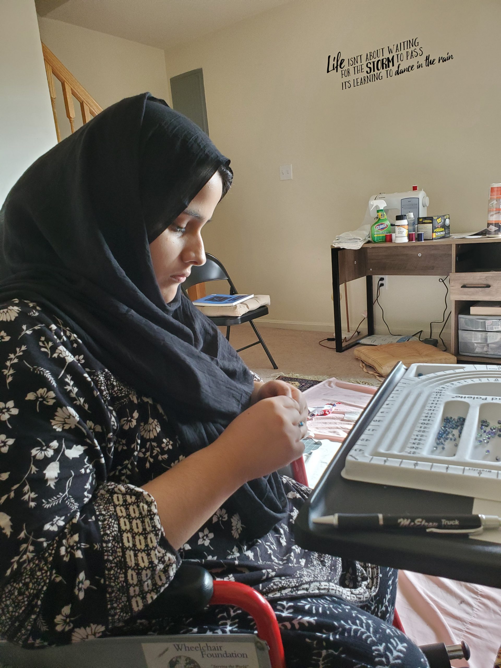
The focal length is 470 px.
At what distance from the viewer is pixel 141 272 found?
71 centimetres

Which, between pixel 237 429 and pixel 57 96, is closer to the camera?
pixel 237 429

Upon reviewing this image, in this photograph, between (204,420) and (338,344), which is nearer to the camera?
(204,420)

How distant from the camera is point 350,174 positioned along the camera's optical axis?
3.47 metres

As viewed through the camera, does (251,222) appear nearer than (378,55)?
No

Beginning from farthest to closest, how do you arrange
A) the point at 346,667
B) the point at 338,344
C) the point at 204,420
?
the point at 338,344 > the point at 204,420 > the point at 346,667

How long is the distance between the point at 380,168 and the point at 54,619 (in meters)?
3.38

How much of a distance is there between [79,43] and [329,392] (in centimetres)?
327

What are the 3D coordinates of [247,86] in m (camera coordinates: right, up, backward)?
(-0.02, 1.99, -3.83)

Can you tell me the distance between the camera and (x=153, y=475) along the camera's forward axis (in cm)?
64

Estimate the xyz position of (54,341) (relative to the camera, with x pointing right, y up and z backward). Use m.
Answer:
(-0.23, -0.01, -0.56)

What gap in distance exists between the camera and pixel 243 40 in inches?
148

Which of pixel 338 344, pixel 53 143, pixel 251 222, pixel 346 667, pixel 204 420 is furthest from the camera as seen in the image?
pixel 251 222

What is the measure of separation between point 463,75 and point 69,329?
10.4 feet

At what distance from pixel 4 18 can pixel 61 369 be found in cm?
277

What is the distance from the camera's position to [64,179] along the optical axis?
681mm

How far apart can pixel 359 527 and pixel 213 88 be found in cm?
427

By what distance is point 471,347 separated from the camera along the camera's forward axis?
274 cm

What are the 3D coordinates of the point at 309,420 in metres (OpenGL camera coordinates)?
(0.26, -0.39, -2.13)

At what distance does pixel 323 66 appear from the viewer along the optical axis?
3420 millimetres

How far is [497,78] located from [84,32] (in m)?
2.98

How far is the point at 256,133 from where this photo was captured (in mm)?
3887

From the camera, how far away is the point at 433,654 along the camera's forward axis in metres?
0.76
